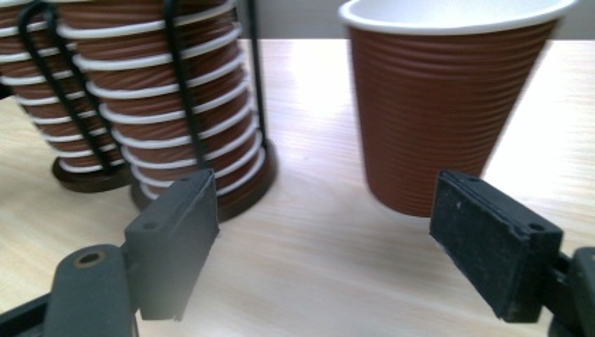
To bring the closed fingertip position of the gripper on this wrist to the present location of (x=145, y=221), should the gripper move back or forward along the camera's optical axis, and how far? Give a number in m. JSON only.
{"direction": "back", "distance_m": 0.044}

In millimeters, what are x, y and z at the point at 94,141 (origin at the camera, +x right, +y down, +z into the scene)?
(-143, -19, 215)

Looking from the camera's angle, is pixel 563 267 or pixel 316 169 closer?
pixel 563 267

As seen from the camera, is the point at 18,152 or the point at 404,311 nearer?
the point at 404,311

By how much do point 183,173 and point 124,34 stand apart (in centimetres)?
7.5

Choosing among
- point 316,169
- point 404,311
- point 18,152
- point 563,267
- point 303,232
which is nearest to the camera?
point 563,267

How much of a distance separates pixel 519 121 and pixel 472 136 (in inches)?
5.98

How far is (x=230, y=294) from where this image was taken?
0.15m

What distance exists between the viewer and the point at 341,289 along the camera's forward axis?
0.484 feet

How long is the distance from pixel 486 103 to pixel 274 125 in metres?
0.19

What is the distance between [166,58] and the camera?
138 millimetres

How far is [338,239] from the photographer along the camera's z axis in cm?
17.2

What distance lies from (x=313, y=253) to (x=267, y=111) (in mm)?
182

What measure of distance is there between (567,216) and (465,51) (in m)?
0.12

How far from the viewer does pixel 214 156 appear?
0.17 meters

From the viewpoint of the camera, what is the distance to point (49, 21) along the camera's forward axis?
15.6cm

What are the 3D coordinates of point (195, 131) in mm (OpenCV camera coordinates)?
(-52, -19, 156)

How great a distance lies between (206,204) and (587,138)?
0.27m

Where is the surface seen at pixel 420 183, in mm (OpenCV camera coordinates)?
(64, 8, 158)

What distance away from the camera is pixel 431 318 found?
0.13 metres

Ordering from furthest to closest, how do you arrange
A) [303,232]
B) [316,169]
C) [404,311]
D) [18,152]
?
[18,152], [316,169], [303,232], [404,311]

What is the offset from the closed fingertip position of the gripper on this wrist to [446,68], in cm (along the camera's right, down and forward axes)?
(4.9, -4.5, 0.4)

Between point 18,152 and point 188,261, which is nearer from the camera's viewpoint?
point 188,261

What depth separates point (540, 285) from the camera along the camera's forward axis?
0.214 ft

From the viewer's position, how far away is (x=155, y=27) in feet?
0.43

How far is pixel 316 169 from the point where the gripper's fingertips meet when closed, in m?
0.11

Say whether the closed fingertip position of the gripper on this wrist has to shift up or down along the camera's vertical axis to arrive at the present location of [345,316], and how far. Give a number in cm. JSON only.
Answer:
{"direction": "down", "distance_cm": 6.0}
